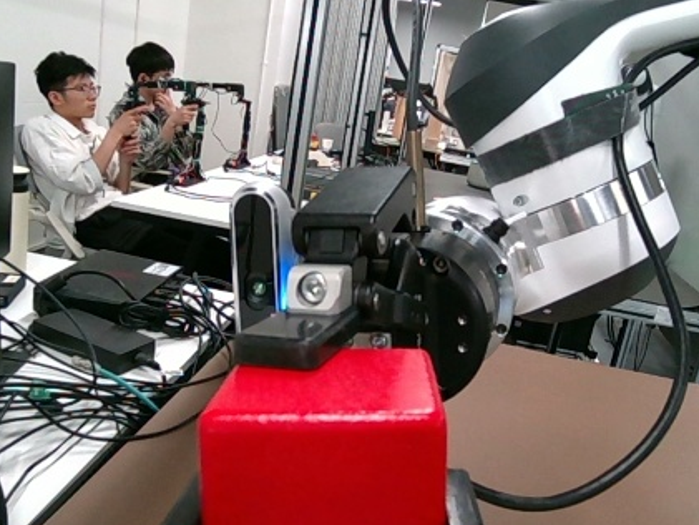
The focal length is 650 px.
1. I want to know how far the red block at 326,492 is from the camera. I need it in millimetres.
128 mm
2. Tell me whether the surface at 118,396 is closer to the camera than the surface at 472,291. Reply YES or NO.
NO
3. Say the depth of the surface at 332,381. I need it in millimetres.
145 mm
4. I'd like the distance from the camera to the surface at 357,441. I need it in millimetres.
126 mm
5. What's the camera depth reading for the surface at 68,296, in millimetres?
1085 mm
6. distance the surface at 118,396 and the red block at 326,492
I need it in millimetres.
825 mm
